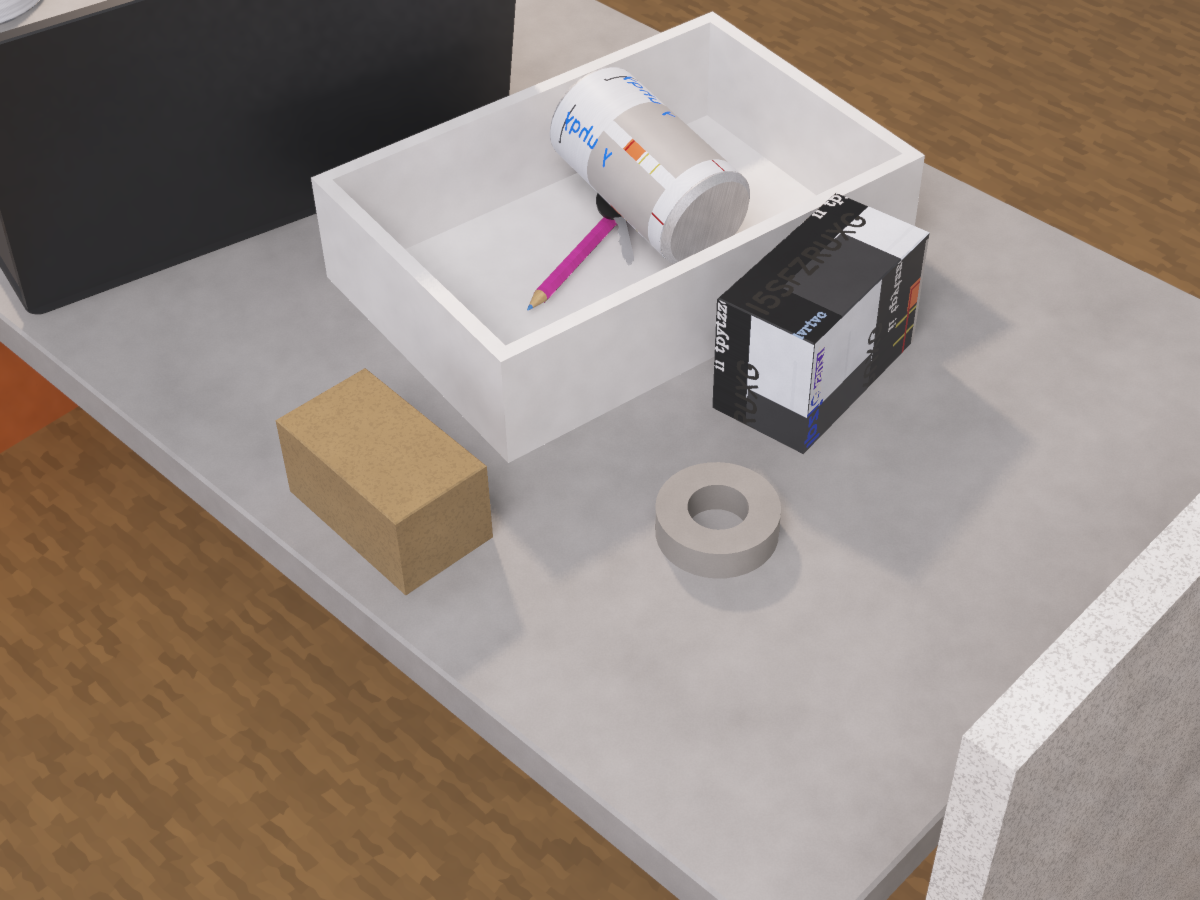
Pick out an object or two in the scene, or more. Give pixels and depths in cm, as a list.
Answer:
- laptop (212, 121): 100.6 cm
- can (648, 164): 101.1 cm

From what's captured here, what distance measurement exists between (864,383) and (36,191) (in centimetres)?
47.7

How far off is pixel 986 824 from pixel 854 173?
0.59 meters

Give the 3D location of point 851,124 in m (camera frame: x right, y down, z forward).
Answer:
(0.152, -0.197, 1.057)

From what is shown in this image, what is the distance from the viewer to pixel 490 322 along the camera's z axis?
1.04 metres

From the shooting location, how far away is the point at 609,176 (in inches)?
40.56

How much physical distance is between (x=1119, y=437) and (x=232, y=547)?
1426 millimetres

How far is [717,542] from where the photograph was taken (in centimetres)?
89.0

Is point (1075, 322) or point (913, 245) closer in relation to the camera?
point (913, 245)

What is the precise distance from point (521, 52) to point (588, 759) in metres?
0.61

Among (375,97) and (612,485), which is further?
(375,97)

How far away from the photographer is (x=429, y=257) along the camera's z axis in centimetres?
108.1

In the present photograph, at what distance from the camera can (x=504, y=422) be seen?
93.7 centimetres

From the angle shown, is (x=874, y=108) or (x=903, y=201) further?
(x=874, y=108)

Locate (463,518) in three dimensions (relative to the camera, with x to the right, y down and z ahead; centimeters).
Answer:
(-7.0, 3.5, 89.1)

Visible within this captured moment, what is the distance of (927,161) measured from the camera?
2721mm

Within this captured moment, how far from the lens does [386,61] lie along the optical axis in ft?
3.43

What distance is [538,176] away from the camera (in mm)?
1121
